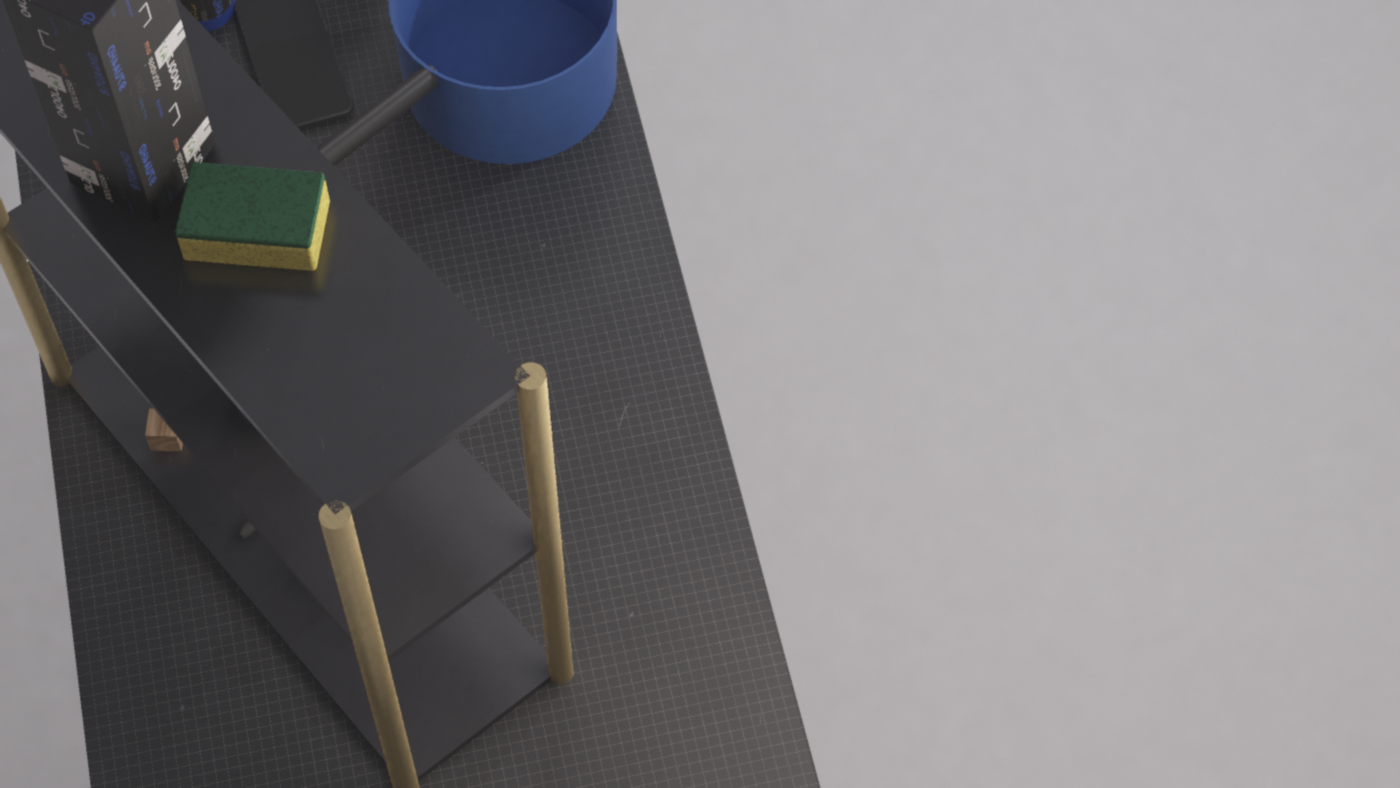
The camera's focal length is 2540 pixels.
Checking: how far is pixel (1279, 107) from my camera right now?
Options: 103.3 feet | 23.1 feet | 48.8 feet | 10.9 feet

10.9 feet

How far from the camera would you say the sponge at (253, 216) is?
Options: 5.4 feet | 8.8 feet | 14.4 feet

5.4 feet

How far is pixel (512, 442) from me, looking through this camera?
Options: 1.8 feet | 3.6 feet | 7.0 feet | 0.9 feet

7.0 feet

